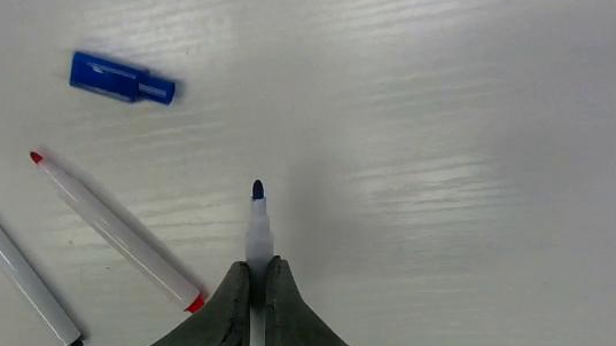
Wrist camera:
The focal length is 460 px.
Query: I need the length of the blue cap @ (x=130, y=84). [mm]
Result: 34 millimeters
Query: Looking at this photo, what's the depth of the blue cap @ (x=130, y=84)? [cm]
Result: 15.2 centimeters
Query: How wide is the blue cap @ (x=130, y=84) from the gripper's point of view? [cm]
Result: 1.2 centimeters
